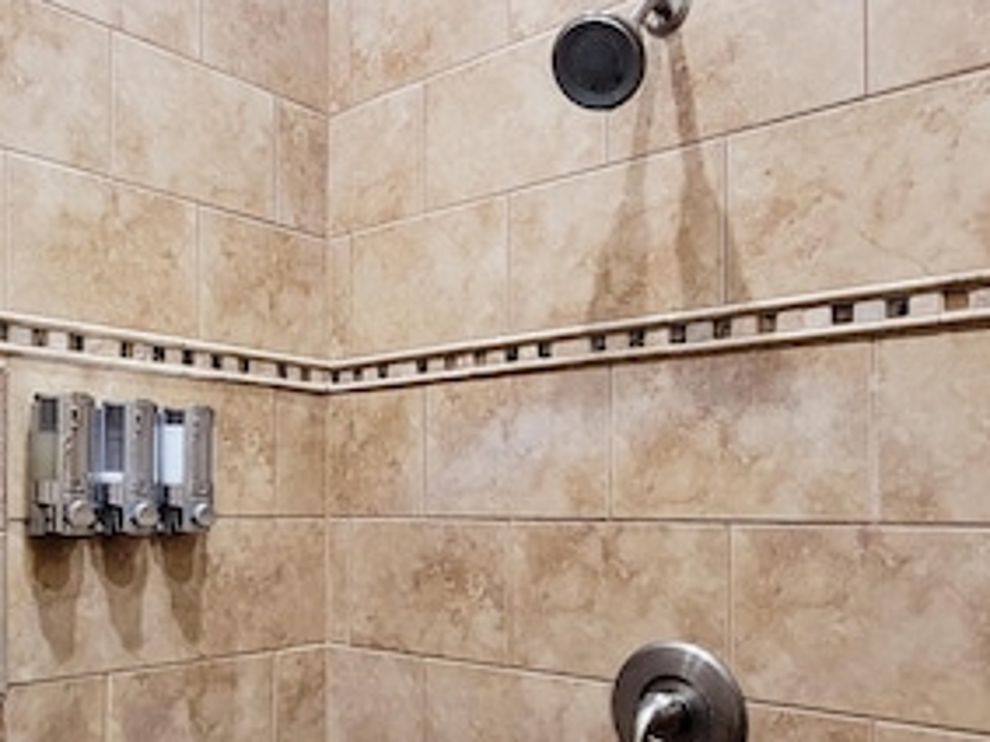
Prompt: For this photo, is the chrome shower head @ 613,47 or the wall-mounted soap dispenser @ 120,467 closer to the camera?
Response: The chrome shower head sits closer.

Prompt: Which of the surface at 309,726 and the surface at 827,134 is at the greater distance from the camera?
Response: Farther: the surface at 309,726

Prompt: Depth check: which is nearer the camera, the surface at 148,190 or the shower valve handle @ 680,715?
Response: the shower valve handle @ 680,715

Prompt: Next, the distance between the chrome shower head @ 613,47 and the shower valve handle @ 680,715. Answer in metres.
Response: I'd say 0.68 m.

